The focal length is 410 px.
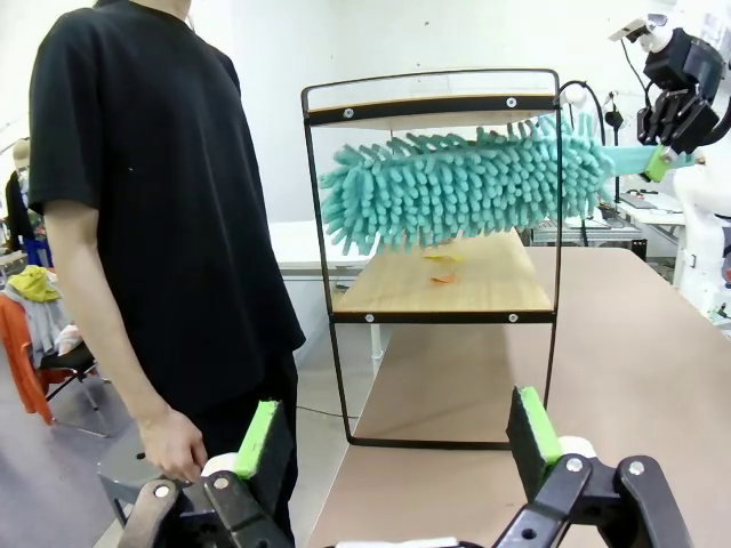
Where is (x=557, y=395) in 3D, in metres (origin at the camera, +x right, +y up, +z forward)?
(0.239, -0.144, 0.466)

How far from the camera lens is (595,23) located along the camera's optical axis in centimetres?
264.1

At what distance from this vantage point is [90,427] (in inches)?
65.47

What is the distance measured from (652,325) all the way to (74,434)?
229.7 cm

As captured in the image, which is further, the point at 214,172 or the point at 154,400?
the point at 214,172

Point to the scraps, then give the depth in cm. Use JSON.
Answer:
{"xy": [442, 279], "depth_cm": 43.1}

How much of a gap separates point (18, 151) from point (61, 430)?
1.912 m

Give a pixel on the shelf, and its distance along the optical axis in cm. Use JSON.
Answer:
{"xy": [434, 316], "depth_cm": 35.9}

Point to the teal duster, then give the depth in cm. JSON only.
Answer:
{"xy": [457, 188], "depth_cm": 35.4}

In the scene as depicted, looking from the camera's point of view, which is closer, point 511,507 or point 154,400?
point 511,507

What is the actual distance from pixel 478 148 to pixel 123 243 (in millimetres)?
391

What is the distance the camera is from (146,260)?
17.19 inches

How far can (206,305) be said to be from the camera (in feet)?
1.629

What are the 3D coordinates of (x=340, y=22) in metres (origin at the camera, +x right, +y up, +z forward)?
(-0.220, 2.238, 3.107)

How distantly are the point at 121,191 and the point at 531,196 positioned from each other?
43.3 cm

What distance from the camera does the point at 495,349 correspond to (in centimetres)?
59.1

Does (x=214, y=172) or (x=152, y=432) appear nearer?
(x=152, y=432)

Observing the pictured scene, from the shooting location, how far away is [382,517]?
12.89 inches

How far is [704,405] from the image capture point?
37.9cm

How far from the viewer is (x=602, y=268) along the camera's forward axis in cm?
87.5
